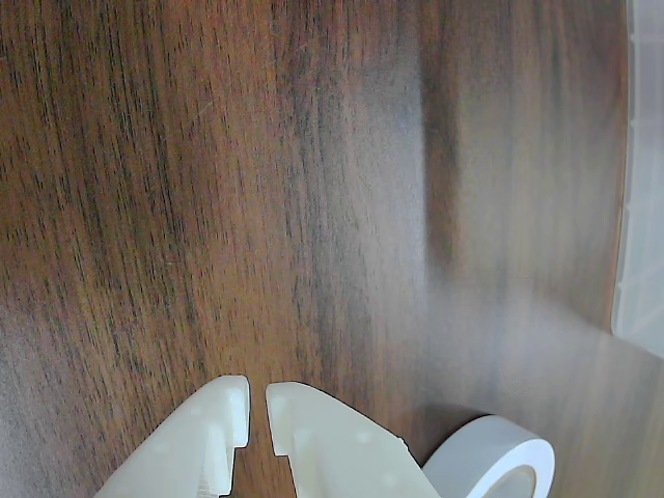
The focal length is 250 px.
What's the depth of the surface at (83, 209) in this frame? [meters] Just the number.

0.12

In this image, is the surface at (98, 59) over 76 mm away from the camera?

yes

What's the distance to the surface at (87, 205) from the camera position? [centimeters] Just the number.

12

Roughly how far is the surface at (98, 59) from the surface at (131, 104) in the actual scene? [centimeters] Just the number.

2

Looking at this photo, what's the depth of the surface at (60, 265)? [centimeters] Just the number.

12

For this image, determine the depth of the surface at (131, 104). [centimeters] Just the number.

12

